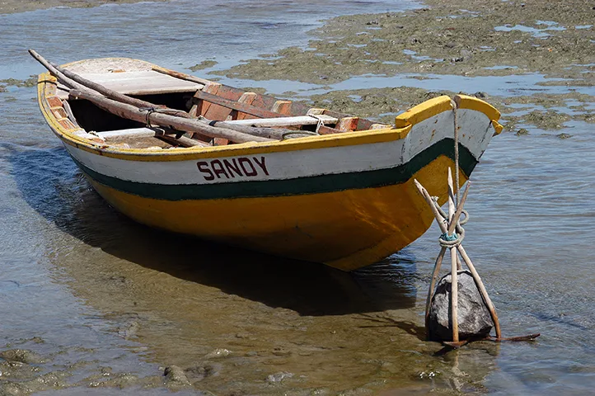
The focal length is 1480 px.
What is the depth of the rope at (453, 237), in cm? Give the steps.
Endpoints: (439, 243), (464, 231)
Real span ~ 18.4 cm
Apparent span = sqrt((464 - 439)**2 + (243 - 231)**2) = 28 px
Distance from the camera = focal length * real span / apparent span = 1480 * 18.4 / 28 = 972.6 cm
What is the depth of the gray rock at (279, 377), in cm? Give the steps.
Endpoints: (266, 380), (292, 373)
Real span ~ 16.3 cm
Apparent span = sqrt((292 - 266)**2 + (380 - 373)**2) = 27 px
Distance from the camera = focal length * real span / apparent span = 1480 * 16.3 / 27 = 893.5 cm
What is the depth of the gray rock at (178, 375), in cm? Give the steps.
Endpoints: (163, 375), (188, 379)
Real span ~ 15.4 cm
Apparent span = sqrt((188 - 163)**2 + (379 - 375)**2) = 25 px
Distance from the camera = focal length * real span / apparent span = 1480 * 15.4 / 25 = 911.7 cm
